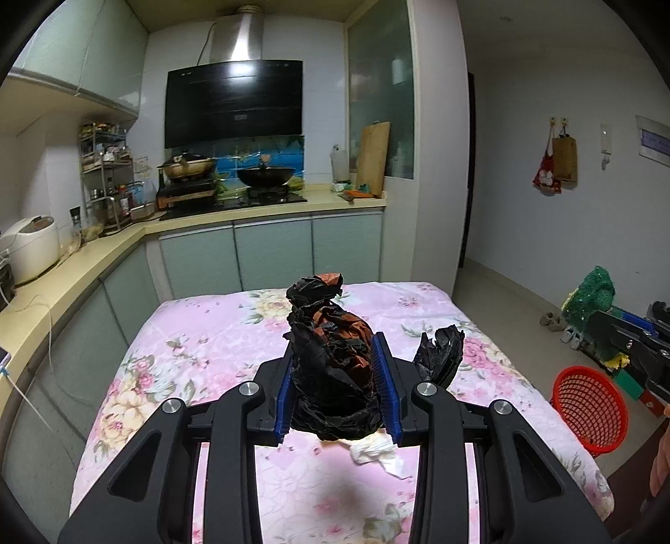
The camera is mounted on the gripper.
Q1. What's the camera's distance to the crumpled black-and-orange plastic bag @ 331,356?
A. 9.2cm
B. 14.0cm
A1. A

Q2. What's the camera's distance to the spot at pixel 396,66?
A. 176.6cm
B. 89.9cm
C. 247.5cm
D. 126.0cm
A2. B

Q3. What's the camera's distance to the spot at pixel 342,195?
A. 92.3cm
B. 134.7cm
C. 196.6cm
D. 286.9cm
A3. B

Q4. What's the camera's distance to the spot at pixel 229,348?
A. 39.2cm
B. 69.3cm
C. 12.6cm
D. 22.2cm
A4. A

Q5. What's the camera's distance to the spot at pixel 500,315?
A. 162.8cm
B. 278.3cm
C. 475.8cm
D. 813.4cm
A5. A

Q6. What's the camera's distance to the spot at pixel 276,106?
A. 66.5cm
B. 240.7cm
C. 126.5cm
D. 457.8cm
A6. C

